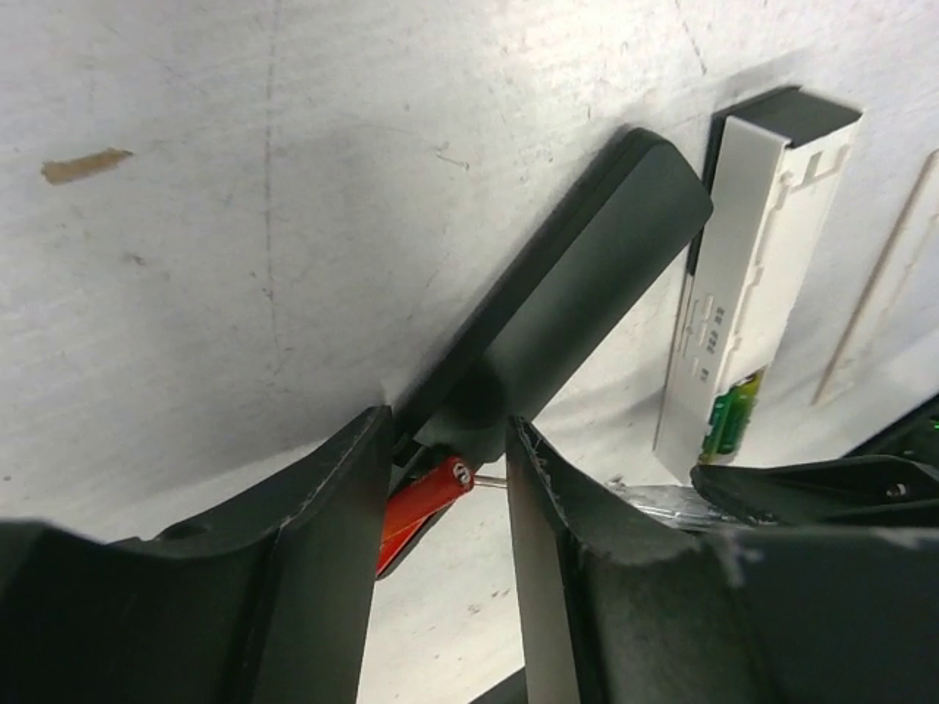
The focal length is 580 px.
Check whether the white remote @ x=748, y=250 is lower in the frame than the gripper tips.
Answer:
no
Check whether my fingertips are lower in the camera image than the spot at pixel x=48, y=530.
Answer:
no
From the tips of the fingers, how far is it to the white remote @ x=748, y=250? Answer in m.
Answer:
0.093
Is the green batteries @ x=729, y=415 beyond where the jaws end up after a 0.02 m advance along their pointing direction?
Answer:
yes
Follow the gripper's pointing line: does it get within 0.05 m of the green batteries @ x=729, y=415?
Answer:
no
